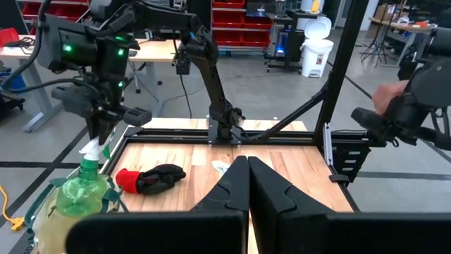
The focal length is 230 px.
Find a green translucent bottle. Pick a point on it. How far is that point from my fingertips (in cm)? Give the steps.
Where the fingertips would meet: at (248, 169), depth ≈ 11.0 cm
Green translucent bottle: at (82, 191), depth ≈ 44.2 cm
Ahead = object depth - fingertip depth = 44.2 - 11.0 = 33.2 cm
Right of the fingertips ≈ -29.4 cm
Down from the fingertips ≈ 10.3 cm
Total distance = √(ahead² + right² + down²) = √(33.2² + (-29.4)² + 10.3²) = 45.5 cm
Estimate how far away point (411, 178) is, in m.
2.042
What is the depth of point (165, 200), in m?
0.647
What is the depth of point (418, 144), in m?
2.499
